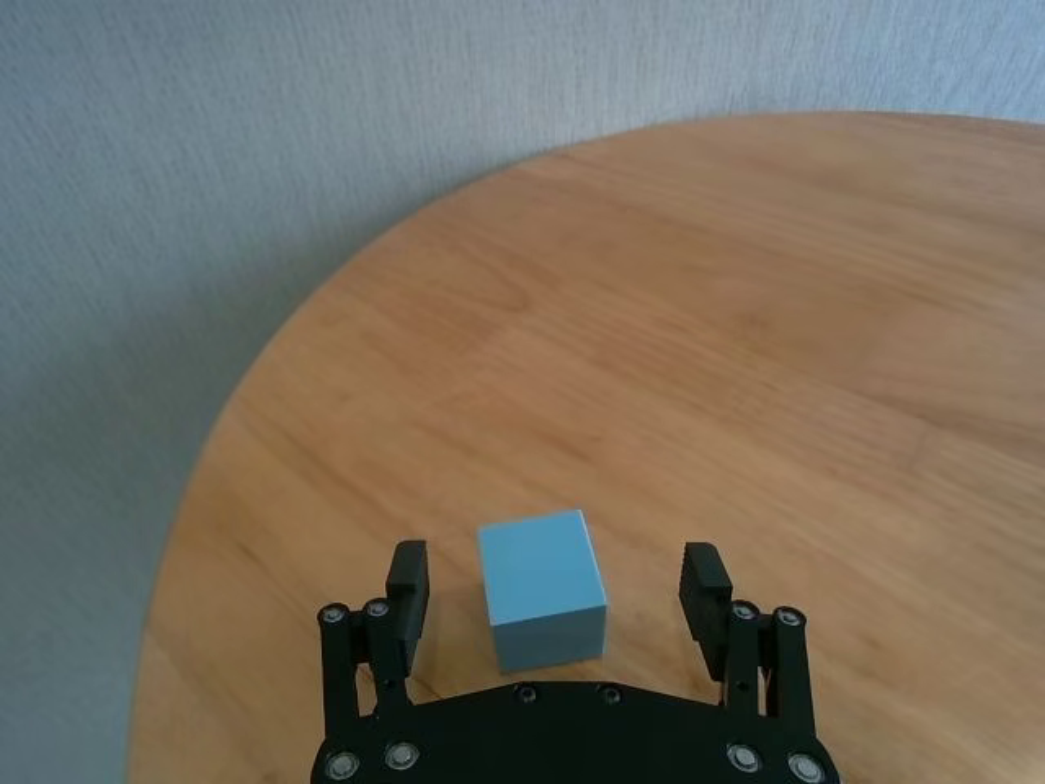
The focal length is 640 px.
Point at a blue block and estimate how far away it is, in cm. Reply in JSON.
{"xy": [546, 596], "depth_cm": 16.2}
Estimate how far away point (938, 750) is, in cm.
15.9
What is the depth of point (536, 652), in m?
0.17
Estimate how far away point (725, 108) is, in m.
0.46
